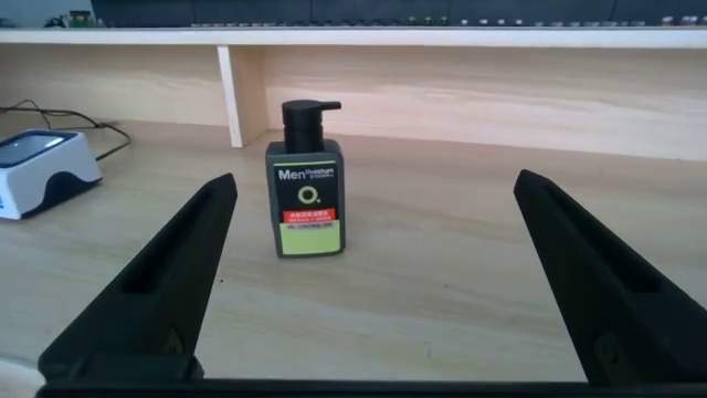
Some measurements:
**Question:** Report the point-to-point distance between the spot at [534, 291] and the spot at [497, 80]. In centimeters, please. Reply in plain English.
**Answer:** About 31.7 cm, straight-line.

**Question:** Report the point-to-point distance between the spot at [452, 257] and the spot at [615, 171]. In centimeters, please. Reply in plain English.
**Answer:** About 28.3 cm, straight-line.

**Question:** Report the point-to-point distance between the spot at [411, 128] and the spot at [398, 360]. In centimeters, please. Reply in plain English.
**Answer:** About 39.1 cm, straight-line.

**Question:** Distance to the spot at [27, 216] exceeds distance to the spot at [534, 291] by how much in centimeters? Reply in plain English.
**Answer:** About 13.1 cm further away.

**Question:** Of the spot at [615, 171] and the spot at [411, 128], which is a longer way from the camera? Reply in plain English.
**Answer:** The spot at [411, 128].

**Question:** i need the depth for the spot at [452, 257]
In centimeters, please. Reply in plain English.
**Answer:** Maybe 28.7 cm.

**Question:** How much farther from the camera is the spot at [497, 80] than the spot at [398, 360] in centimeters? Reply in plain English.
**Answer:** Roughly 26.3 cm farther from the camera.

